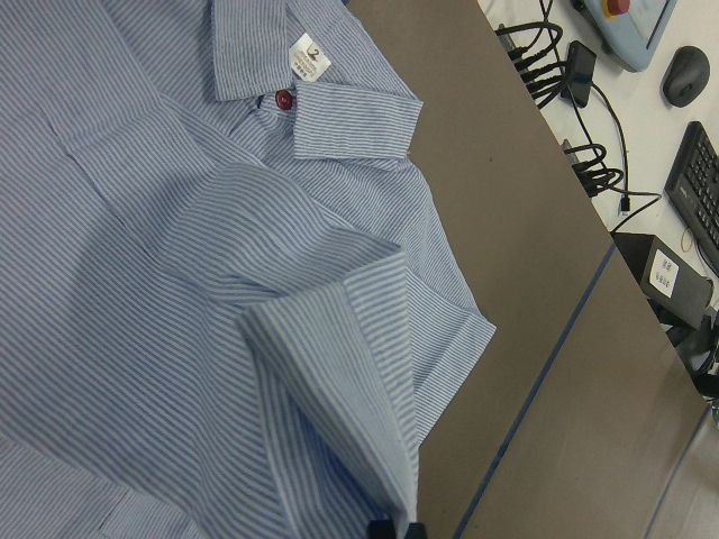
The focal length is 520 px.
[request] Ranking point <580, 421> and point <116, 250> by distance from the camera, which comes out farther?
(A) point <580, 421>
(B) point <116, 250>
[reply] A
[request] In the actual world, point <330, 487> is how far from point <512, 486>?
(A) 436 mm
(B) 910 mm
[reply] A
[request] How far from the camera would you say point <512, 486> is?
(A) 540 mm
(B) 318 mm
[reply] A
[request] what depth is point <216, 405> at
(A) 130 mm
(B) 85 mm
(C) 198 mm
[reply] C
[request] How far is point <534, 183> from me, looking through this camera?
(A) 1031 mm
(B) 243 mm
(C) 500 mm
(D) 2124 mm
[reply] C
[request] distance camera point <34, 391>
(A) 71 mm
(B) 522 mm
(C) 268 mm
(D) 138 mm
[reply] C
